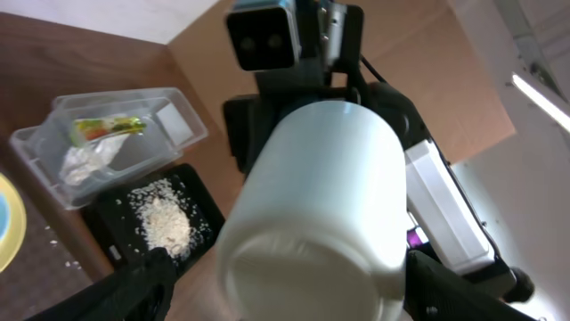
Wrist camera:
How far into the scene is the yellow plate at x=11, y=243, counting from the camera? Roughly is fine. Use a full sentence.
Along the camera's viewing axis, the yellow plate at x=11, y=243 is 333 mm out.
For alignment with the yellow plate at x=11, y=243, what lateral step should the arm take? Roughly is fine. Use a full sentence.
Lining my fingers up with the yellow plate at x=11, y=243 takes a sideways move of 320 mm to the left.
